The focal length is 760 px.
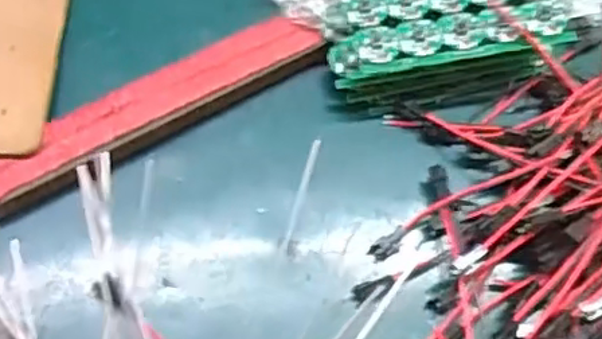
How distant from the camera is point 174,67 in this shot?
0.388 metres

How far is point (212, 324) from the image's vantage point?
352 millimetres

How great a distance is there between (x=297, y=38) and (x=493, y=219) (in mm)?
136

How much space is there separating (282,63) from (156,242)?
0.394 feet

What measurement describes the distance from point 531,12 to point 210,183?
185 millimetres

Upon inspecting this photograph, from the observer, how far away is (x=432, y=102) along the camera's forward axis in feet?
1.365

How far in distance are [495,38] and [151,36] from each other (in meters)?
0.180

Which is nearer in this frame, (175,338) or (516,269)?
(175,338)

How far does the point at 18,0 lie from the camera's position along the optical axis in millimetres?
406

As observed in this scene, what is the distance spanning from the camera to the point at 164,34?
0.417 meters

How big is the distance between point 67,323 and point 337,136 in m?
0.168

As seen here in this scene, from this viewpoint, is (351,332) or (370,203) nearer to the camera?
(351,332)

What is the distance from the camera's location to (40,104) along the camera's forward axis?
371 millimetres

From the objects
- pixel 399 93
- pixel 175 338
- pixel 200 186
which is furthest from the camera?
pixel 399 93

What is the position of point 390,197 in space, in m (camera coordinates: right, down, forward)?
(0.044, 0.014, 0.396)

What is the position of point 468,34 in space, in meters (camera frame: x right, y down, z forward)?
(0.083, -0.068, 0.398)

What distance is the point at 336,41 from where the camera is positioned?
408 mm

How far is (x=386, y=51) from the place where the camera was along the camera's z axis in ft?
1.273

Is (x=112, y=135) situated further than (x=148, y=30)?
No

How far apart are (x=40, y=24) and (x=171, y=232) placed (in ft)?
0.458

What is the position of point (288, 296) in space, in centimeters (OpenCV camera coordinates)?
(-0.7, 6.0, 36.1)

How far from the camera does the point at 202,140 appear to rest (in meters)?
0.396

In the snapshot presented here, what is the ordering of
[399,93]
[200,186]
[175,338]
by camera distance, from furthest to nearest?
[399,93] > [200,186] > [175,338]
